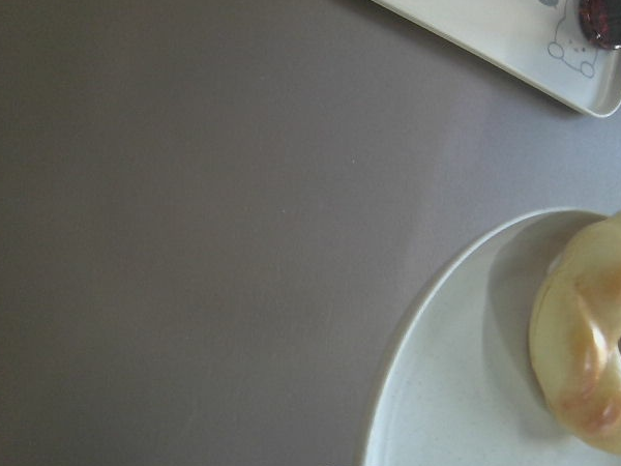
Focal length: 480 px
From the lens, the spot at pixel 29,262 is about 260 mm away.
From where the picture was taken, the spot at pixel 420,402 is about 180 mm away.
The estimated depth of the spot at pixel 151,325 from the camera is 287 mm.
The distance between the lens and the spot at pixel 214,104 is 294 mm.
From where the picture was taken, the spot at pixel 516,79 is about 388 mm away.
